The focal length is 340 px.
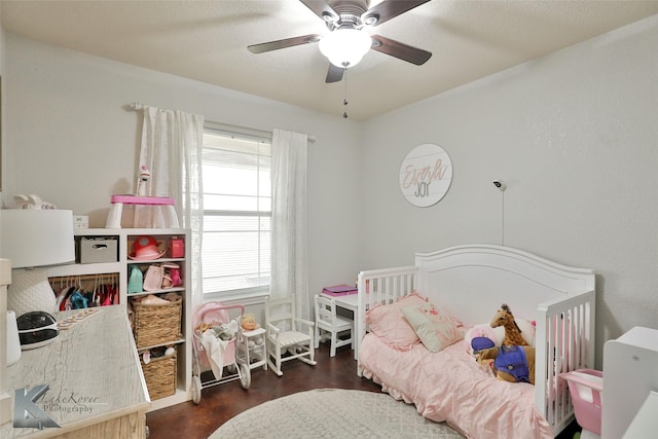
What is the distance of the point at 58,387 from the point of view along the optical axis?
0.95 m

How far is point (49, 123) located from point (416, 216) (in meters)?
3.05

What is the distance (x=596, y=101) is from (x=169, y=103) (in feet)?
10.2

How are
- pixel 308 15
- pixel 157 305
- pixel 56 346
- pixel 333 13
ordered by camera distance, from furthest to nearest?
pixel 157 305 → pixel 308 15 → pixel 333 13 → pixel 56 346

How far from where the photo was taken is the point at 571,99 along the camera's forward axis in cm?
233

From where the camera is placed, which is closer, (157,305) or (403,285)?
(157,305)

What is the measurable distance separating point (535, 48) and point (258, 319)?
123 inches

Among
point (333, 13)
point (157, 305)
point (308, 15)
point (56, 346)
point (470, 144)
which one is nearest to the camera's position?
point (56, 346)

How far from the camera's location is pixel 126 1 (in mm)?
1836

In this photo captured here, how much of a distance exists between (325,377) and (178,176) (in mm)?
2054

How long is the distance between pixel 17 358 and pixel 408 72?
281 centimetres

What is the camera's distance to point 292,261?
133 inches

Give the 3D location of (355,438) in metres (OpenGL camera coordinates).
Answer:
(0.16, -1.31, -2.03)

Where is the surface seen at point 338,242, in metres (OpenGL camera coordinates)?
(0.11, -0.26, -3.84)

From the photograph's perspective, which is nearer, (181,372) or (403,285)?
(181,372)

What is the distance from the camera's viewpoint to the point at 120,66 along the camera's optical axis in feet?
8.38

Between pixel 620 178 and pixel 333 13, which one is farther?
pixel 620 178

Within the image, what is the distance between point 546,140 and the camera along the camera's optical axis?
246cm

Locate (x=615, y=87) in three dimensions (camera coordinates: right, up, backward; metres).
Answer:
(1.80, 0.83, -2.14)

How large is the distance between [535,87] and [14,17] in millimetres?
3414

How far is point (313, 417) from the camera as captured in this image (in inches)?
88.4

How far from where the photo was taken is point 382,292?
329cm

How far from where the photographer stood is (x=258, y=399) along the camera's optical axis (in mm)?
2508
